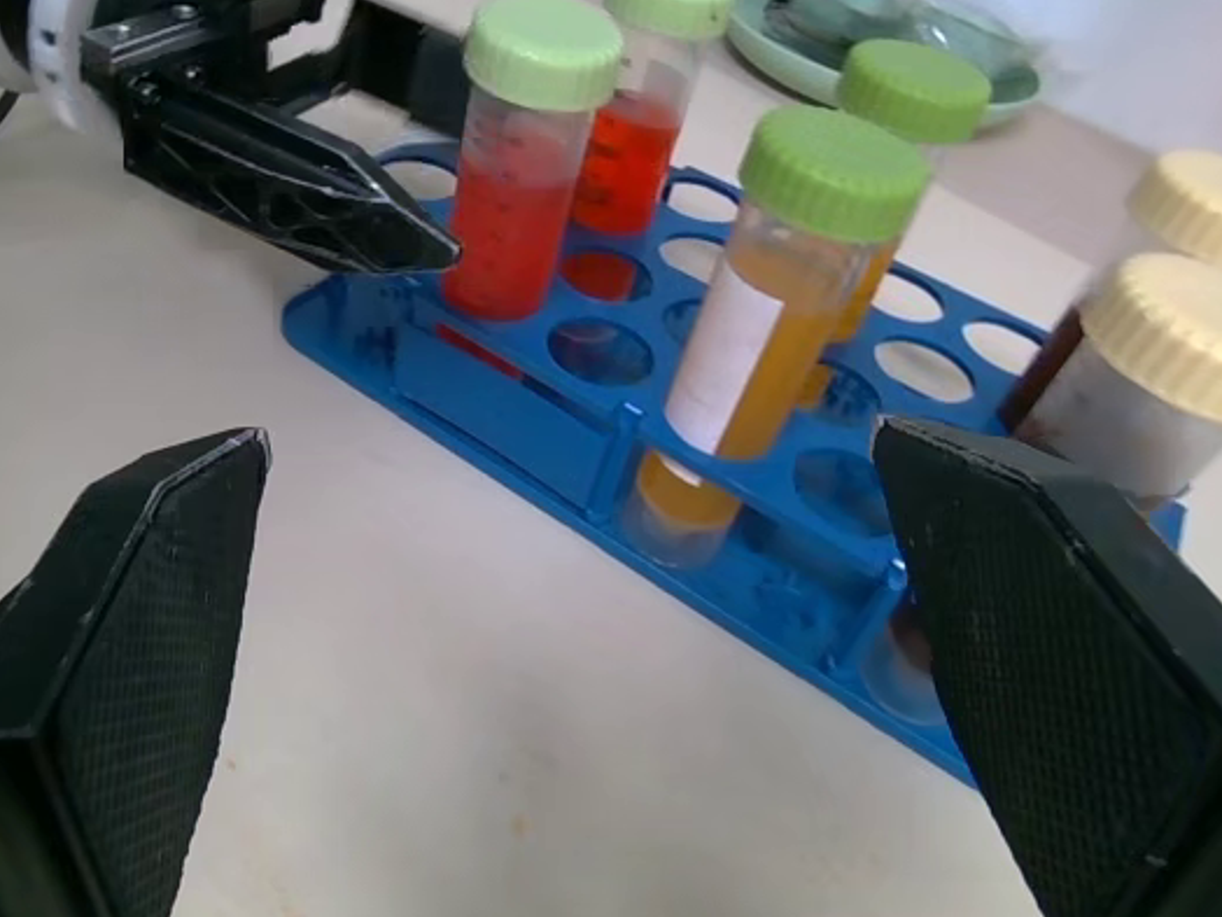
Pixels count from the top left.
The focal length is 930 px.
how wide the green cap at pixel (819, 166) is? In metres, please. Close to 0.034 m.
